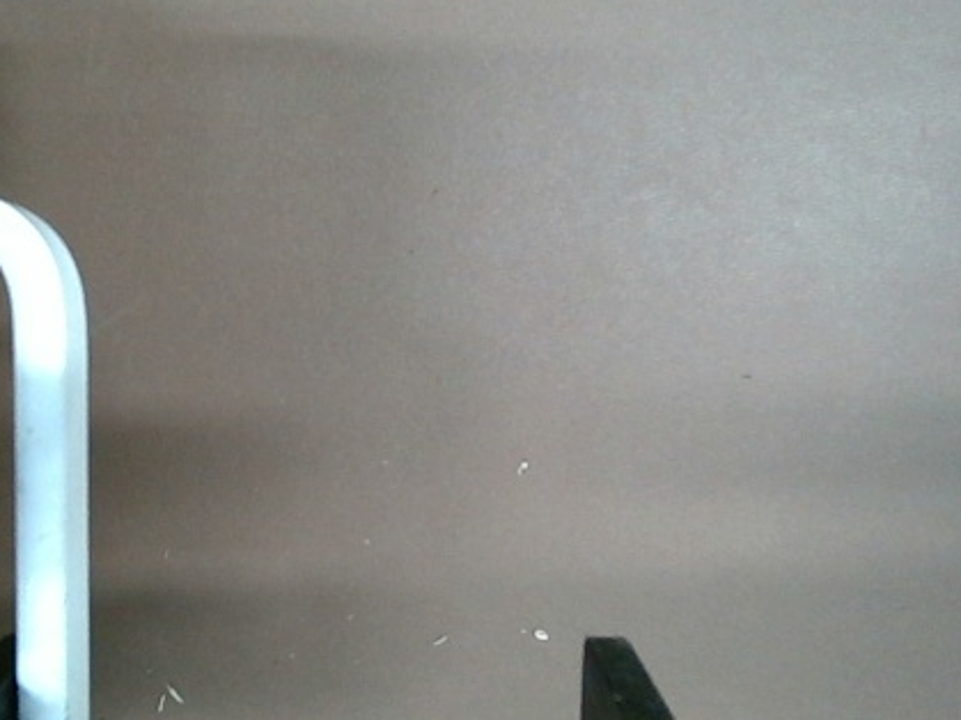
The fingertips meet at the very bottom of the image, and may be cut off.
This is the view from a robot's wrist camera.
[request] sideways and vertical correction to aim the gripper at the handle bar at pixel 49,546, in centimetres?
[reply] 3.7 centimetres to the left, 3.6 centimetres up
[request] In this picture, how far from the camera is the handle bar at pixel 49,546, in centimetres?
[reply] 12.9 centimetres
